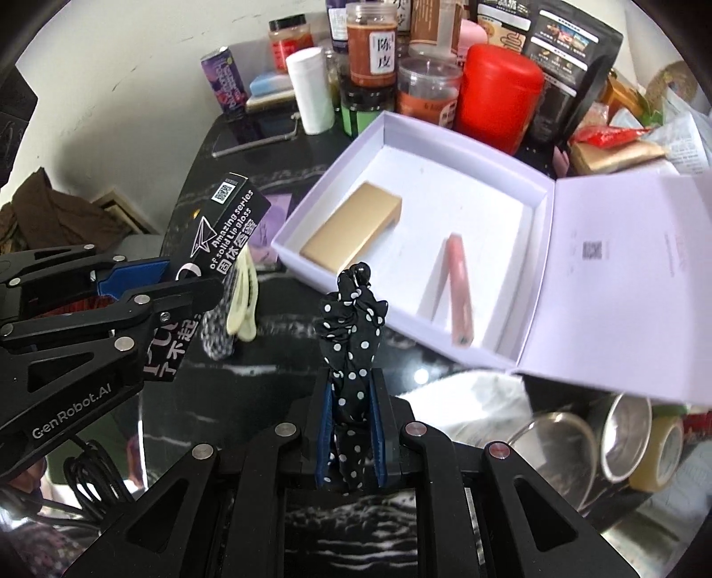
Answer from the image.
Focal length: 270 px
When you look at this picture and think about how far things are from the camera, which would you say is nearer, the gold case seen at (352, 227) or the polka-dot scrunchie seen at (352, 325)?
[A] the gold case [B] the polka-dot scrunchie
B
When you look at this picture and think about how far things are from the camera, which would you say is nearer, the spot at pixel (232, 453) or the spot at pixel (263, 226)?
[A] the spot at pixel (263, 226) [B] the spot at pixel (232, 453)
B
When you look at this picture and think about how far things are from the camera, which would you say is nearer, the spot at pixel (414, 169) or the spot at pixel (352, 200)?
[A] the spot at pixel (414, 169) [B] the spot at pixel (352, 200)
B
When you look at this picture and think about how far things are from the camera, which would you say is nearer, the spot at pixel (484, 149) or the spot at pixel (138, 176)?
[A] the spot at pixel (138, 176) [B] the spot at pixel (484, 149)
B
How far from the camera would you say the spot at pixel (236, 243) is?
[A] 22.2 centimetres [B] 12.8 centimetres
B
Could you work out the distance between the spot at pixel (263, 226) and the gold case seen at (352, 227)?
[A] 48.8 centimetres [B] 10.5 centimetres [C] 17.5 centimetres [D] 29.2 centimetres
B
